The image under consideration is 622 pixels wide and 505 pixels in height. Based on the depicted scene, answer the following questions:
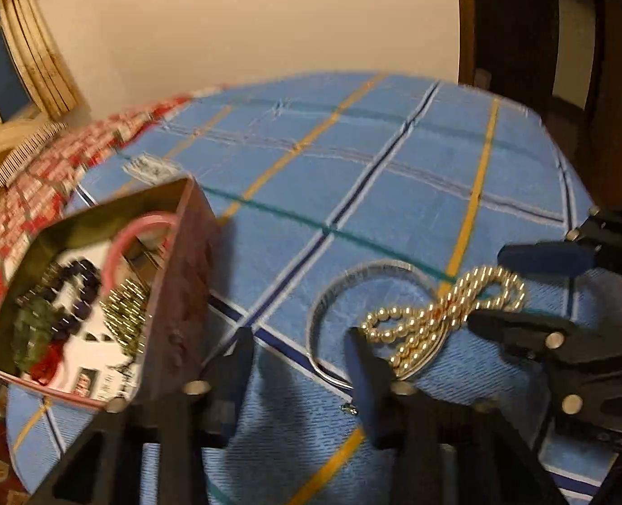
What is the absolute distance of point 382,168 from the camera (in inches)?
8.06

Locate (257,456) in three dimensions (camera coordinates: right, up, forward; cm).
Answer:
(-2.2, -8.9, 9.6)

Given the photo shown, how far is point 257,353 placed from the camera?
0.132 meters

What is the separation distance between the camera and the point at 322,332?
13.4 cm

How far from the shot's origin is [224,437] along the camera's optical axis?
61 mm

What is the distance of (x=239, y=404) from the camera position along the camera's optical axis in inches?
2.98

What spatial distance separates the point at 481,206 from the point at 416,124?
11.9cm

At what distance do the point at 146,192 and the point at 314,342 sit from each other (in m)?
0.154

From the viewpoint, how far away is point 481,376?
10.1cm

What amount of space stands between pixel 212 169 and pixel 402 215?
18.2 centimetres

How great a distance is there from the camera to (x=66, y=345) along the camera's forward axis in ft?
0.454

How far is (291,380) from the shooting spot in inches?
4.74

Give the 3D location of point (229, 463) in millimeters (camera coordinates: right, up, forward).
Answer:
(-35, -94, 94)

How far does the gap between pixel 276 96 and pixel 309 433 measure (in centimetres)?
36.9

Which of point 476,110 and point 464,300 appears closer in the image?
point 464,300

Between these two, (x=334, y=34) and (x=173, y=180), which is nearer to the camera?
(x=173, y=180)

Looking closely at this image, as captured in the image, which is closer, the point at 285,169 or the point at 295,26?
the point at 285,169
